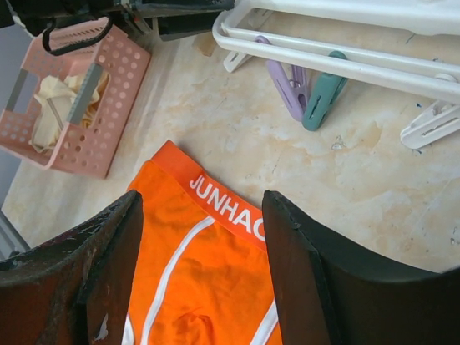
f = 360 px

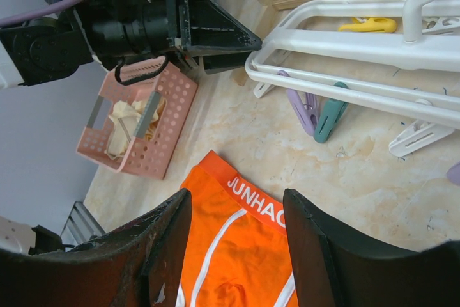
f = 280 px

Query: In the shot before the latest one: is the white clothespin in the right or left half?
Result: right
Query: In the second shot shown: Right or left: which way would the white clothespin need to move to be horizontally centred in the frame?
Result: left
